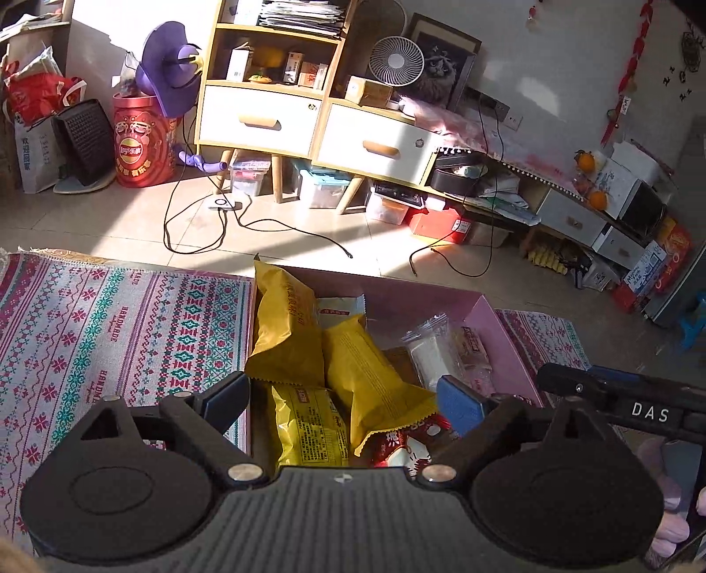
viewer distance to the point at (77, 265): 10.6 in
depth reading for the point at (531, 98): 41.6 in
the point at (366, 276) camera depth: 12.5 in
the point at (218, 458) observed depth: 2.5 in
